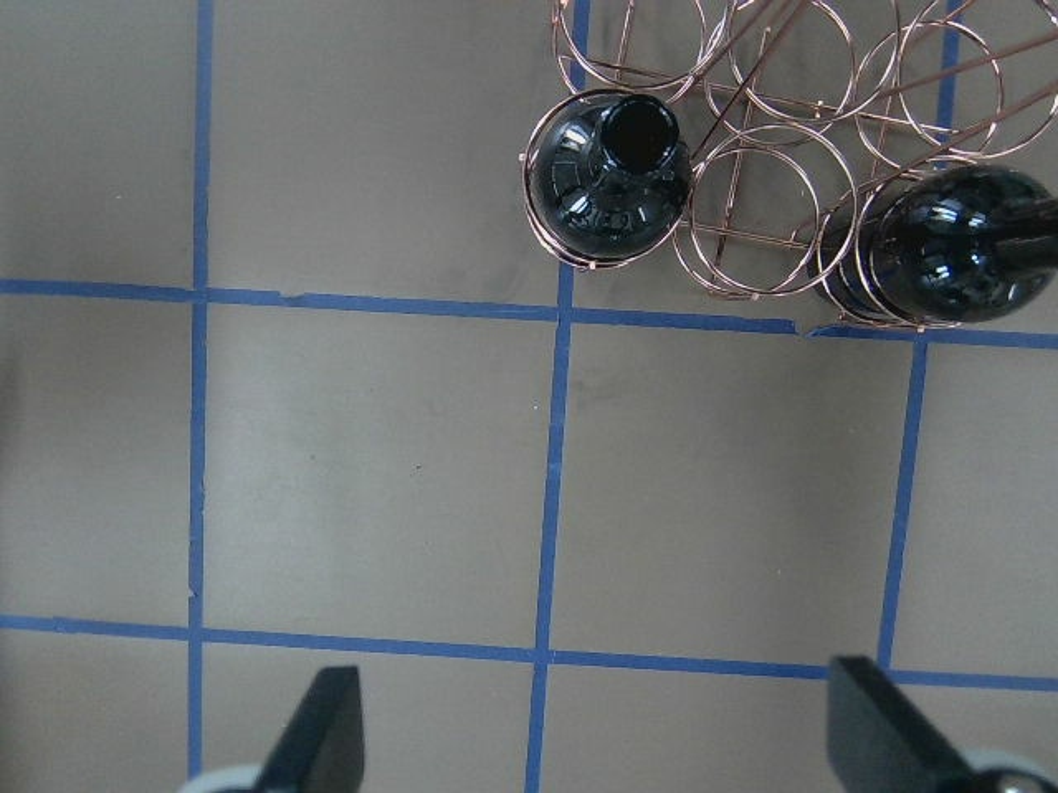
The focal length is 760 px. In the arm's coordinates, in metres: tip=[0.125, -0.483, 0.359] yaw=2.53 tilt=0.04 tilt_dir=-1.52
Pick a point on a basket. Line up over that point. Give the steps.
Basket: at (761, 248)
Where the gripper would land: (567, 451)
Error right in the image ≈ 0.130 m
Error up in the image ≈ 0.134 m
Image right, in the arm's axes = (cos(yaw), sin(yaw)) = (cos(2.53), sin(2.53)) = (-0.819, 0.574)
Image up, in the arm's axes = (-sin(yaw), cos(yaw)) = (-0.574, -0.819)
Move = error right * image right + error up * image up = 0.130 * (-0.819, 0.574) + 0.134 * (-0.574, -0.819) = (-0.183, -0.035) m
Target = tip + move = (0.125, -0.483) + (-0.183, -0.035) = (-0.058, -0.518) m
Distance to move = sqrt((-0.183)^2 + (-0.035)^2) = 0.186 m
Lined up to begin with (within 0.02 m)? 0.186 >= 0.02, so no
